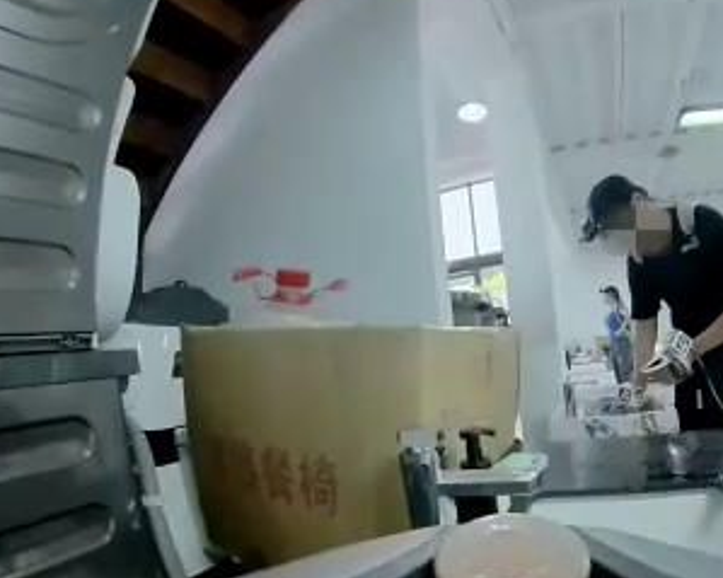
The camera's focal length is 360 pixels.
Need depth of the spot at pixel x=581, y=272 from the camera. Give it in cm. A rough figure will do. 430 cm
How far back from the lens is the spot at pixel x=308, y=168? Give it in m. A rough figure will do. 1.41 m
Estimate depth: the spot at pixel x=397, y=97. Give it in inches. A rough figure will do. 48 in
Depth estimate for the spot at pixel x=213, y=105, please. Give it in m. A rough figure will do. 1.62 m
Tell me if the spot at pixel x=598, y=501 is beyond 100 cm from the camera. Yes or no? no
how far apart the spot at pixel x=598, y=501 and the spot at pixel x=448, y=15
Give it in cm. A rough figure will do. 204 cm
